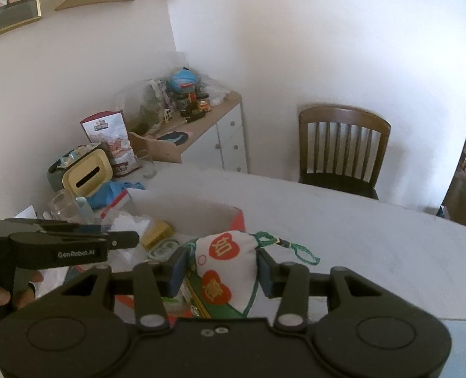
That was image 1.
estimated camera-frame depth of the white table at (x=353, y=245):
16.6 inches.
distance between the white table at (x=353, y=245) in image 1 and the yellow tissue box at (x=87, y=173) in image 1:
28.6 inches.
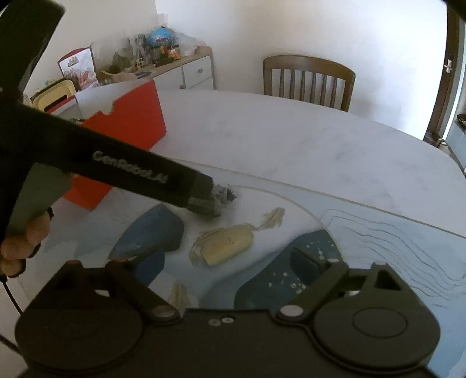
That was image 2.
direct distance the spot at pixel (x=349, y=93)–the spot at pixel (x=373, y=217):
34.2 inches.
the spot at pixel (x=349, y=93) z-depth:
31.6 inches.
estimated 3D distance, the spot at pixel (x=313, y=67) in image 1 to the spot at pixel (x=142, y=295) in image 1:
44.9 inches.
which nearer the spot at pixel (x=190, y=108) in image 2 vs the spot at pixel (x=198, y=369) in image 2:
The spot at pixel (x=198, y=369) in image 2.
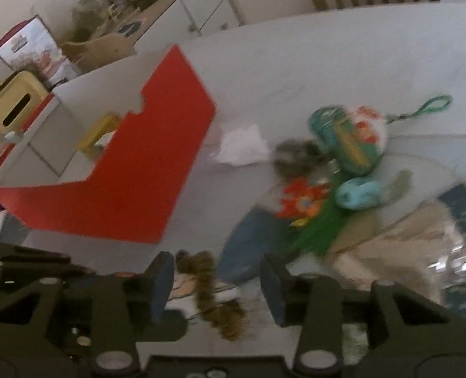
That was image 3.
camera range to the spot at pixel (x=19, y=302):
2.9 inches.
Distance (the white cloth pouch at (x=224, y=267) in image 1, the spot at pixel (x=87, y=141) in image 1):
34.3 inches.
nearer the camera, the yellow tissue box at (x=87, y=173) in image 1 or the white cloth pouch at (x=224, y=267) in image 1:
The white cloth pouch.
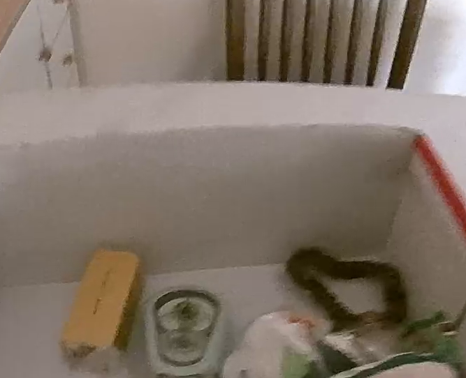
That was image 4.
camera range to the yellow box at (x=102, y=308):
10.9 inches.
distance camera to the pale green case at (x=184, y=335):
10.8 inches.
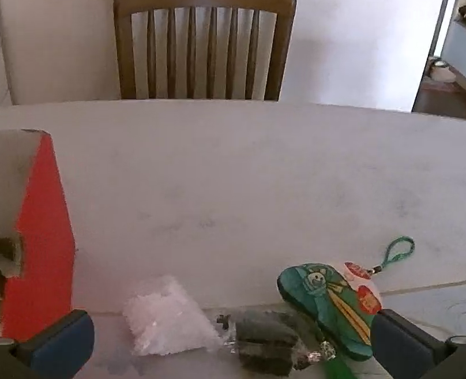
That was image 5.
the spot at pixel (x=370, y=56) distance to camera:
48.9 inches.
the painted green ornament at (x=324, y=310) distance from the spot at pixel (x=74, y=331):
7.1 inches.
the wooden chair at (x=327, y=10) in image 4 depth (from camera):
43.1 inches.
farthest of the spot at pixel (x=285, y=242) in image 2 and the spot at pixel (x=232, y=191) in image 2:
The spot at pixel (x=232, y=191) in image 2.
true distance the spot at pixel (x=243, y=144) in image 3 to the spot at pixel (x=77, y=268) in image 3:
8.2 inches.
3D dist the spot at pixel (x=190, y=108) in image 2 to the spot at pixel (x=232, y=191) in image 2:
12.0 inches.
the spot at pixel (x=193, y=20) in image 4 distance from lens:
44.9 inches.
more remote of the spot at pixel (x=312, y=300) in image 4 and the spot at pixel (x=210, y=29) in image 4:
The spot at pixel (x=210, y=29) in image 4.
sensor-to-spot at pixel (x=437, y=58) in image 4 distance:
49.9 inches.
